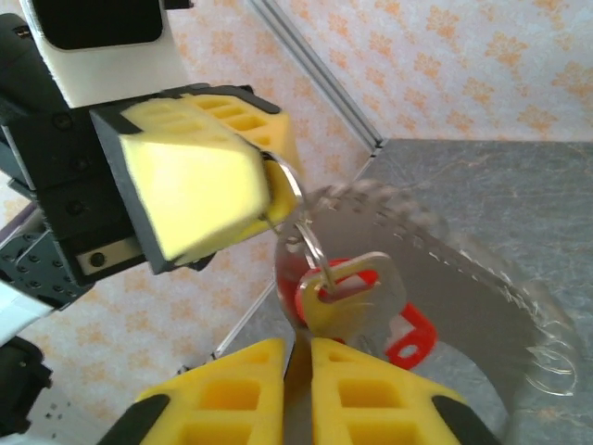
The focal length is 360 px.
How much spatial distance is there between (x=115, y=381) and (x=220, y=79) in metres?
0.697

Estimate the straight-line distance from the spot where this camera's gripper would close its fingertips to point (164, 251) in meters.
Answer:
0.046

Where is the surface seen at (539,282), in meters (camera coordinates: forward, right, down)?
(0.421, 0.281, 0.074)

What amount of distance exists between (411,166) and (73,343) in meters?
0.784

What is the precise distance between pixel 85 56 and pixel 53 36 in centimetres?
1.1

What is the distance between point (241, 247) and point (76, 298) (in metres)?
0.600

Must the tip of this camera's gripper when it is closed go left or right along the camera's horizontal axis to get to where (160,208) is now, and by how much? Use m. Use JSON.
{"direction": "left", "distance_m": 0.037}

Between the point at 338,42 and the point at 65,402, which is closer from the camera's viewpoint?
the point at 65,402

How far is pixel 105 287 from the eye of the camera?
29.31 inches

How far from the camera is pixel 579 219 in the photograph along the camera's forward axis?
435 mm

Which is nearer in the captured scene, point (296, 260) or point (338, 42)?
point (296, 260)

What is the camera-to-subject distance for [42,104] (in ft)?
0.596

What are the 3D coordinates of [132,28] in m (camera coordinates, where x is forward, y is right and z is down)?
(0.134, -0.062, -0.071)

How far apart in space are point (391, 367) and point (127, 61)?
0.458ft

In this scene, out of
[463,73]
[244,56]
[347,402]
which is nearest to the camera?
[347,402]

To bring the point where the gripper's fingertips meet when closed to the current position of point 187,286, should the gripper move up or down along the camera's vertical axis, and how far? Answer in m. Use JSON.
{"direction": "down", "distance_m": 0.117}

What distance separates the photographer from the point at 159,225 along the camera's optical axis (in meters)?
0.095

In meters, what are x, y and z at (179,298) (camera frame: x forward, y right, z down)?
(0.815, -0.273, 0.177)

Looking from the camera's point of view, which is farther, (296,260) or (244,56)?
(244,56)

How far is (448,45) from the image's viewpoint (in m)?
0.535

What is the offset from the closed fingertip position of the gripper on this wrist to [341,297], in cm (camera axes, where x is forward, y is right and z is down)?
(0.5, 1.1, -1.4)

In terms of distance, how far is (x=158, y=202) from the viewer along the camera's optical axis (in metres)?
0.093

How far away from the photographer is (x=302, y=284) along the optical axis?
94mm

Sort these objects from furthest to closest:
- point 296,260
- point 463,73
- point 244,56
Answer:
point 244,56, point 463,73, point 296,260

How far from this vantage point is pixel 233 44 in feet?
2.456

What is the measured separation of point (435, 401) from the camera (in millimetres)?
62

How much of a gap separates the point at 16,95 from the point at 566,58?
541 millimetres
